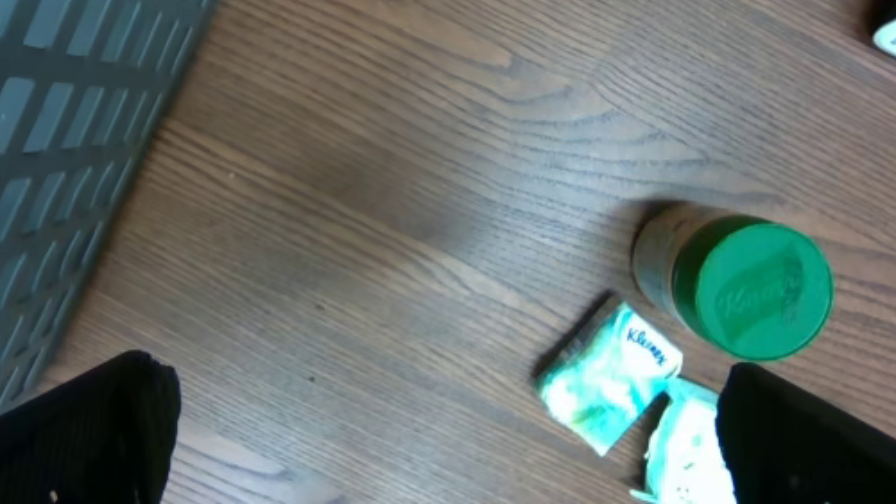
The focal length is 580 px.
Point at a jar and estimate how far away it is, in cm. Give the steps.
Pixel: (732, 271)
Endpoints: (702, 337), (762, 218)
Apparent span = sqrt((762 - 702)^2 + (337 - 218)^2) = 133 px
Real span: about 6.1 cm
Distance = focal length * real span / apparent span = 580 * 6.1 / 133 = 26.6 cm
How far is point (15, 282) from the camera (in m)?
0.233
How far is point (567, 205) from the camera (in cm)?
34.6
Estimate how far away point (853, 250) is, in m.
0.351
